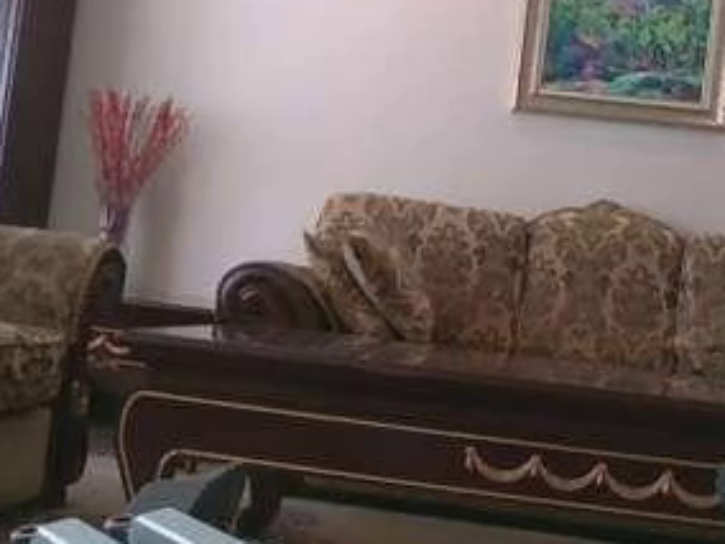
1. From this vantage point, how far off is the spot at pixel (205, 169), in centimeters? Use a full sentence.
Measured from the camera, the spot at pixel (205, 169) is 394.8 cm away.
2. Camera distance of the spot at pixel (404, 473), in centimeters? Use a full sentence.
In this image, the depth of the spot at pixel (404, 473) is roughly 169.0 cm.
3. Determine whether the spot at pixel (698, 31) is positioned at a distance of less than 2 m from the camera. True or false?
false
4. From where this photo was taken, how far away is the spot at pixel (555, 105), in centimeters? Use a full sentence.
Relative to the camera, the spot at pixel (555, 105) sits at a depth of 371.0 cm.
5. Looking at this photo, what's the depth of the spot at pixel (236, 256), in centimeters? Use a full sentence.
The distance between the lens and the spot at pixel (236, 256) is 386.6 cm.
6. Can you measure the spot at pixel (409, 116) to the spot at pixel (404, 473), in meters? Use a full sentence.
The distance separating the spot at pixel (409, 116) and the spot at pixel (404, 473) is roughly 2.329 m.
